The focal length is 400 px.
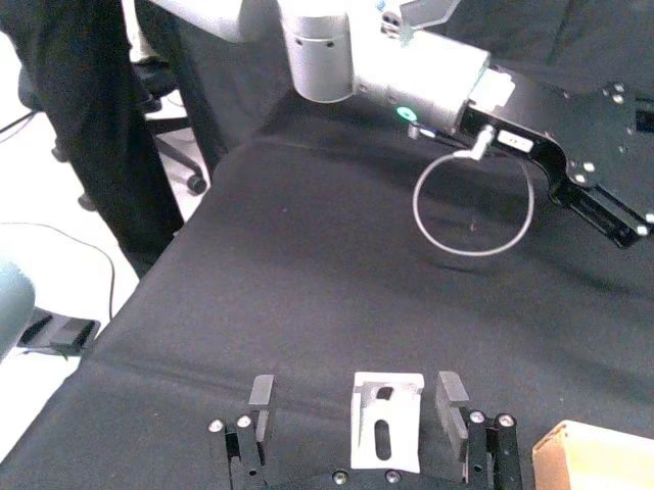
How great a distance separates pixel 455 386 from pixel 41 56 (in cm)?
77.5

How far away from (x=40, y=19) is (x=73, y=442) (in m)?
0.650

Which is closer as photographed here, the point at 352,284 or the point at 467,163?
the point at 352,284

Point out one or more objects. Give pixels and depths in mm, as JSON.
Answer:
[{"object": "angle iron", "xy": [386, 412], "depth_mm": 225}]

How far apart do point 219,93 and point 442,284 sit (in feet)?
2.522

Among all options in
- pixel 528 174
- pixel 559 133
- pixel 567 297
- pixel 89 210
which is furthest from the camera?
pixel 89 210

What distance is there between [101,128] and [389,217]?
0.643 meters

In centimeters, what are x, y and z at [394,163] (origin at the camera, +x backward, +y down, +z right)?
(-40.7, -8.3, 6.9)

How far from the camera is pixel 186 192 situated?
4.637 feet

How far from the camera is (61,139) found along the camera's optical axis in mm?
732

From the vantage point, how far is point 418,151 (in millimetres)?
422

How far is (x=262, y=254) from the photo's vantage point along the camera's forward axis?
1.039 ft

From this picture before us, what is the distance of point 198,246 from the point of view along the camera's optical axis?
320 mm

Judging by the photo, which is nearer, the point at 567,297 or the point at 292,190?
the point at 567,297

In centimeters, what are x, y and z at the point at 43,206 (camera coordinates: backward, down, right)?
(-141.0, -13.8, -100.0)

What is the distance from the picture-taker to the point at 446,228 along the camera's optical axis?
34.4 centimetres

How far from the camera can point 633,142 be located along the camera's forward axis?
23.6cm

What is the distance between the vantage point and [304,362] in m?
0.255
